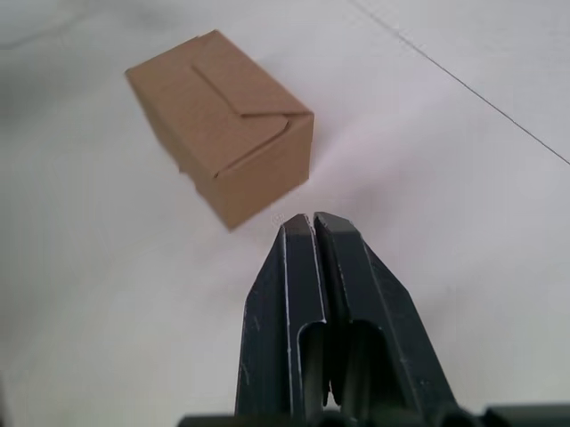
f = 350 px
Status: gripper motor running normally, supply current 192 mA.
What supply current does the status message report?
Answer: The reported supply current is 192 mA.
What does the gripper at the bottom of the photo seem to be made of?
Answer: It seems to be made of dark metal or hard plastic.
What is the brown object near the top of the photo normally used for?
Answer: It is normally used for holding or packing things.
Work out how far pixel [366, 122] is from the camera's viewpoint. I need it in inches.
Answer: 10.2 in
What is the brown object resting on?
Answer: A pale, whitish surface.
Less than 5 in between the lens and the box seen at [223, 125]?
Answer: Nope
